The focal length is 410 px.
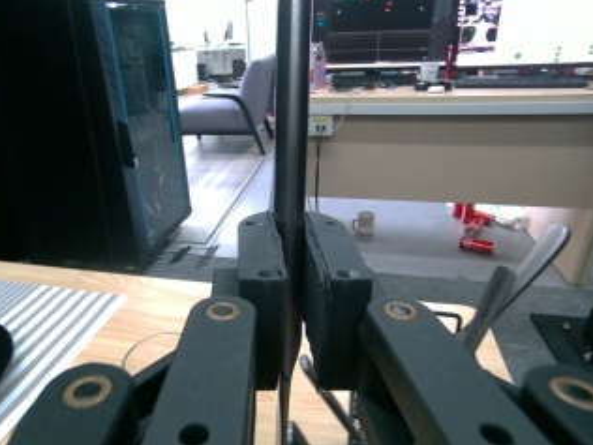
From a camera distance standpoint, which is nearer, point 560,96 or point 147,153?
point 560,96

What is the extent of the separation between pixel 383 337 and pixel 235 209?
2.429 meters

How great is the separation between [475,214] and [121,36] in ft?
6.272

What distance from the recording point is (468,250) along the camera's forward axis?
2.005 m

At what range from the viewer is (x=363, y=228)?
2.159m

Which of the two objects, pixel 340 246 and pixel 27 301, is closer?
pixel 340 246

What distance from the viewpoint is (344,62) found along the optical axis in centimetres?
185.5

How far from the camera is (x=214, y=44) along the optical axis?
468.1 centimetres

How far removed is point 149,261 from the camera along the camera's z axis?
1.849m

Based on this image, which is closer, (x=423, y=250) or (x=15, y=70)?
(x=15, y=70)

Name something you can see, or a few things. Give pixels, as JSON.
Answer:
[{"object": "thin dark utensil handle", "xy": [291, 109]}]

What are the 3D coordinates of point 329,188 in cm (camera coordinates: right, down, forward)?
(13.2, -14.0, 171.9)

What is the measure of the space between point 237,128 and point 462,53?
1.920 m

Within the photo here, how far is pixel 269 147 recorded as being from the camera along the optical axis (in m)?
3.658

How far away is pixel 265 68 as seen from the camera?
3.391 metres

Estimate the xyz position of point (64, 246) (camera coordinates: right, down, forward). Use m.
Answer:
(-0.957, 0.101, 1.592)

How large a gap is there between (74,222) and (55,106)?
0.456m

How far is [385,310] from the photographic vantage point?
0.242ft
